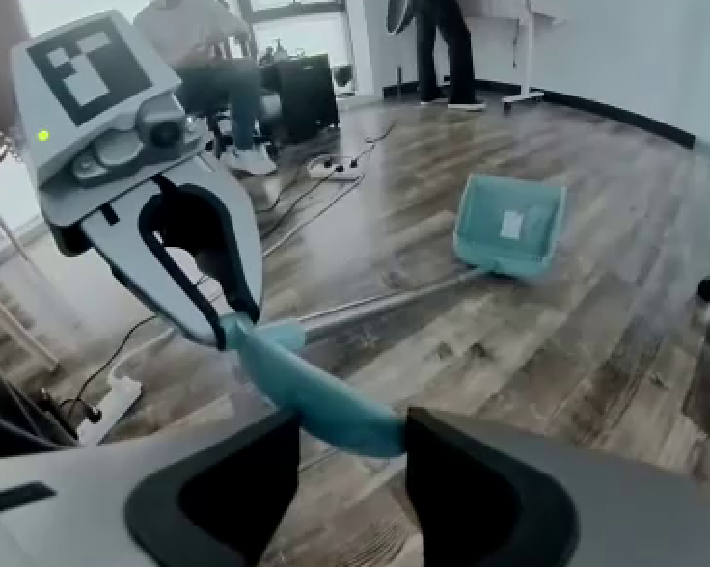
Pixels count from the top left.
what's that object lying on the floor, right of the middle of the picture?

it's a teal dustpan with a long handle.

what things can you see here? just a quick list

dustpan, grippers, power strips, cables, people, wood floor

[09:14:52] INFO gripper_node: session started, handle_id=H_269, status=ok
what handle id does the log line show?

H_269

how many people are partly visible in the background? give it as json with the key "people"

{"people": 2}

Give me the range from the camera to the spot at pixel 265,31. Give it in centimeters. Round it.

roughly 195 cm

